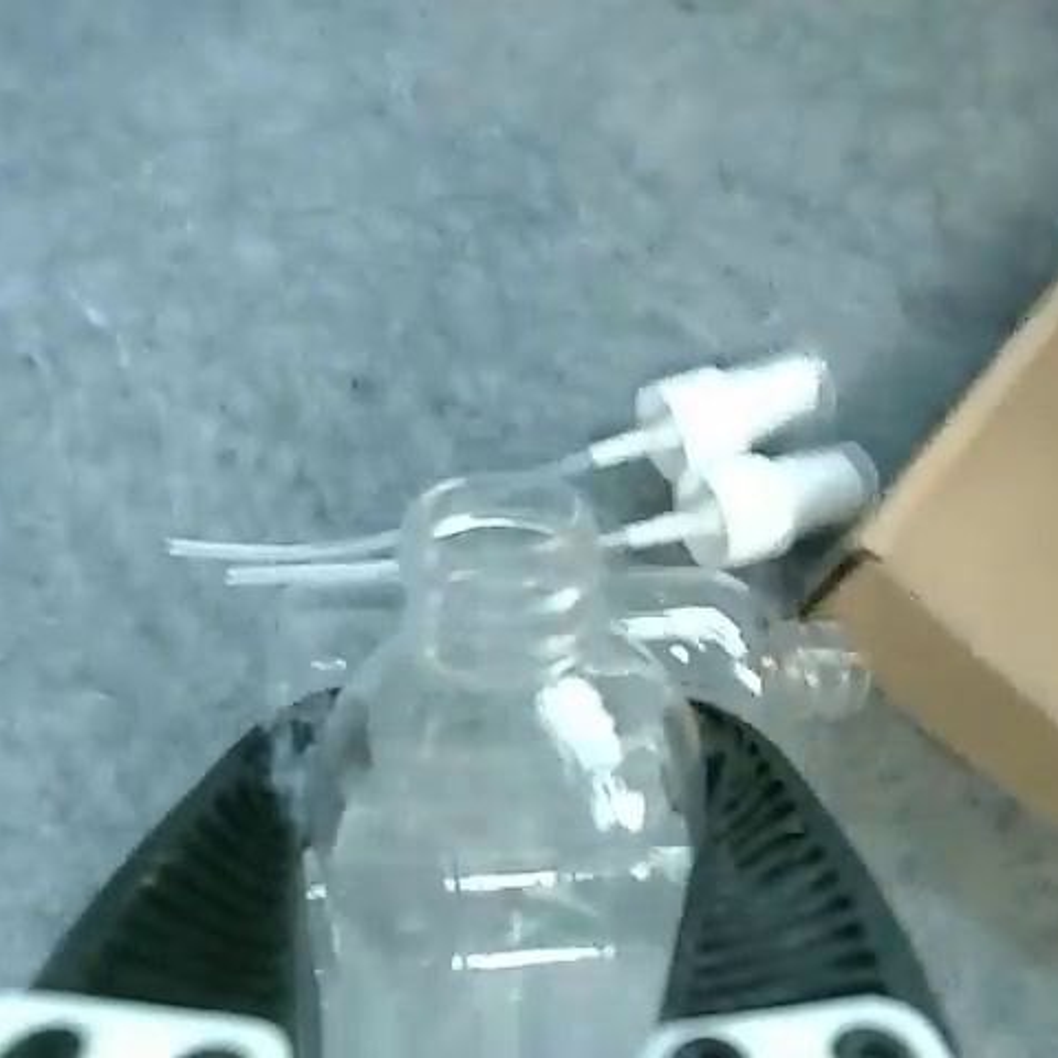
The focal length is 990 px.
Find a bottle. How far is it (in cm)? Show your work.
Pixel: (510, 750)
Opposite edges: (325, 765), (697, 765)
Apparent size = 697 - 325 = 372 px
Physical size ≈ 4.2 cm
Distance = focal length * physical size / apparent size = 990 * 4.2 / 372 = 11.2 cm
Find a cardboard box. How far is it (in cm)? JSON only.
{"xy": [1030, 594], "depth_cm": 22.2}
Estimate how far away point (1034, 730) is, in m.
0.18
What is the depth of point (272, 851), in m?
0.10
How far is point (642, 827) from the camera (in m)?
0.11
